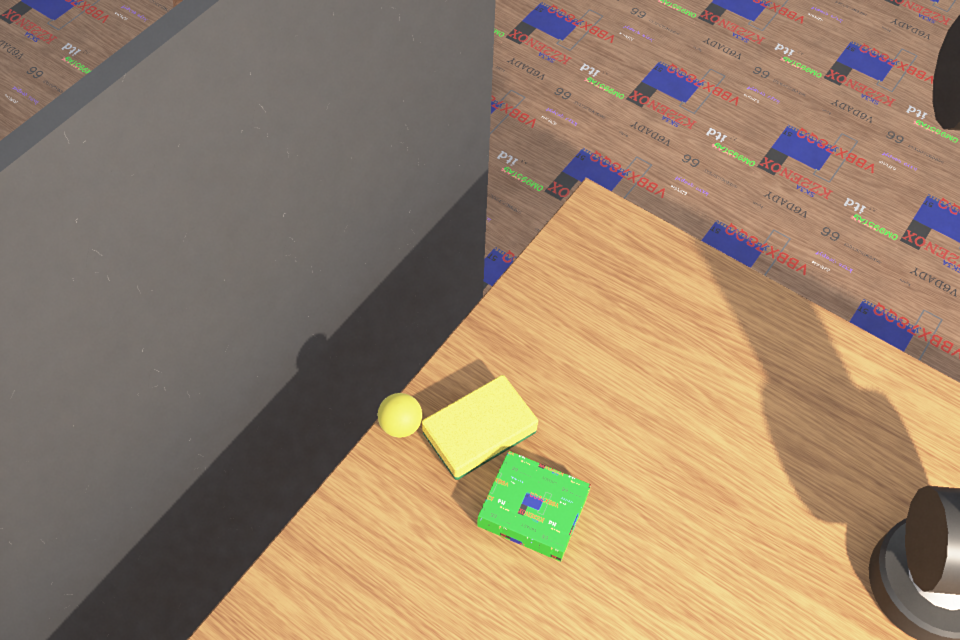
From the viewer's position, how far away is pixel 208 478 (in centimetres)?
109.5

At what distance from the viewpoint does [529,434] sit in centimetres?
99.8

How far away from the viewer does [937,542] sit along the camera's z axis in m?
0.817

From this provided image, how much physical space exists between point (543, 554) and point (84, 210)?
49.8 centimetres

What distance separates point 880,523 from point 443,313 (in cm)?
67.9

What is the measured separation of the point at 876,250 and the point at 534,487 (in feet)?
3.947

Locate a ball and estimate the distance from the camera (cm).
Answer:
[399,415], 96.7 cm

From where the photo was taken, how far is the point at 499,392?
3.272 feet

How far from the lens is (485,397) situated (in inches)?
39.14

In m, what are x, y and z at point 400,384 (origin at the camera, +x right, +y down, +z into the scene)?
(-0.113, 0.092, 1.453)

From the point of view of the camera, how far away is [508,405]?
99.0 centimetres

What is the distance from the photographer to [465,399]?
0.993 meters

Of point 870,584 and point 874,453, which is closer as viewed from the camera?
point 870,584

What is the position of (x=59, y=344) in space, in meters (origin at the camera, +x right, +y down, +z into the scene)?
(-0.316, 0.018, 0.767)

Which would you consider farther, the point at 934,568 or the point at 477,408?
the point at 477,408

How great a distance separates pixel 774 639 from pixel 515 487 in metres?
0.264

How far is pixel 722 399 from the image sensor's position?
3.375 feet
